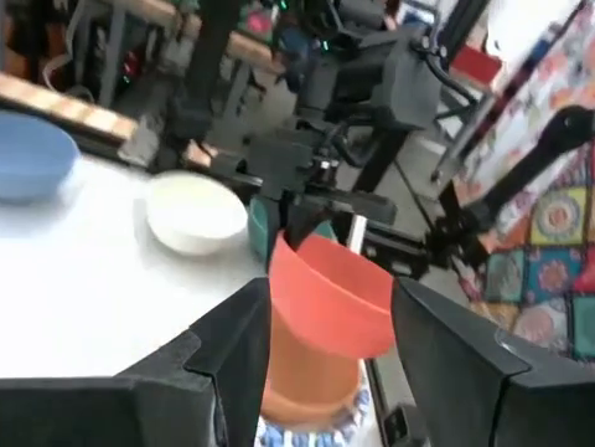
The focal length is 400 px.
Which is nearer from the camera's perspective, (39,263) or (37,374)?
(37,374)

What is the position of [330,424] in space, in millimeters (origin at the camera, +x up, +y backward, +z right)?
(-205, -408, 34)

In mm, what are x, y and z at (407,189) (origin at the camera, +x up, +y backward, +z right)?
(317, -3748, 1019)

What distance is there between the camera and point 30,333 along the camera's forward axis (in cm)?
42.6

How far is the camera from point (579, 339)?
2.049 meters

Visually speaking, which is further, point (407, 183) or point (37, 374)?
point (407, 183)

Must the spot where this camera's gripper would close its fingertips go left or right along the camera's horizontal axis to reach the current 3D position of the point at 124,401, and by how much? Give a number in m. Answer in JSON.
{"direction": "left", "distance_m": 0.024}

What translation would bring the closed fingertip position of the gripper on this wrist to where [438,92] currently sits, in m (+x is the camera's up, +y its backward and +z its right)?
(0.127, -0.220, 0.106)

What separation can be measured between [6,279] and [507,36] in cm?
455.7

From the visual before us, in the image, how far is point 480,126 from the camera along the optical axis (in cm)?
365.7

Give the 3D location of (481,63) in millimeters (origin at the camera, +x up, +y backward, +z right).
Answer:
(1463, -3688, 1689)

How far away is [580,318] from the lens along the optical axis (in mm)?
2080

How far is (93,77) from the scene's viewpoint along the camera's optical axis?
100.65 inches

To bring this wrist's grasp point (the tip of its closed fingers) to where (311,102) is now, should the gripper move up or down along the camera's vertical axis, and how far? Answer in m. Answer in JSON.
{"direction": "up", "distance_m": 0.128}

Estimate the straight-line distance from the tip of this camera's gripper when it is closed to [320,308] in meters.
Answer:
0.201

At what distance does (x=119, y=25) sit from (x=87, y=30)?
37.4 cm

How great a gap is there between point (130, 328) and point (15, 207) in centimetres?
25.2

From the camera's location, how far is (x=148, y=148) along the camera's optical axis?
2.549ft

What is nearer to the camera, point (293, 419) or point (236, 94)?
point (293, 419)

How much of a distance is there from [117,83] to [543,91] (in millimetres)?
3001

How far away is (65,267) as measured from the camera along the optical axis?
0.510 m

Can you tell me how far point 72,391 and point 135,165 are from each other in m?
0.781

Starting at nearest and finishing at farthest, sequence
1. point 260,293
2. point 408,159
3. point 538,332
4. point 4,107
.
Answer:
point 260,293
point 4,107
point 538,332
point 408,159

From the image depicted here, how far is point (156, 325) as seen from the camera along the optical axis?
50.2 cm

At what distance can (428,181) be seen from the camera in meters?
4.162

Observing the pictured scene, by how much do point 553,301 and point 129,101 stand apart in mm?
2772

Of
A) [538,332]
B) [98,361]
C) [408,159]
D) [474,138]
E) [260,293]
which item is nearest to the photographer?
[260,293]
